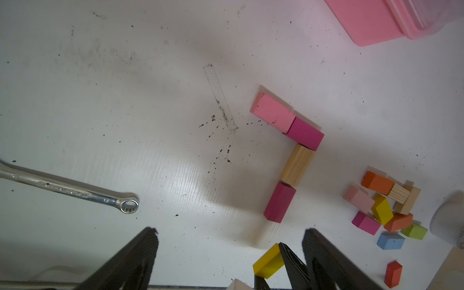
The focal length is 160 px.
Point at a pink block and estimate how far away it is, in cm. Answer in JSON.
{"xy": [268, 109], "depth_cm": 21.7}
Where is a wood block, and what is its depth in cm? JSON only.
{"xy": [302, 155], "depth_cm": 25.1}
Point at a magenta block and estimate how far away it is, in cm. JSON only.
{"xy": [303, 133], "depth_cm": 24.0}
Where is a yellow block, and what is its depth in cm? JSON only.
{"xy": [269, 263], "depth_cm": 23.1}
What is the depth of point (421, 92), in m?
0.298
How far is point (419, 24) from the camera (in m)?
0.171
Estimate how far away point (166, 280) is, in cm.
26.0
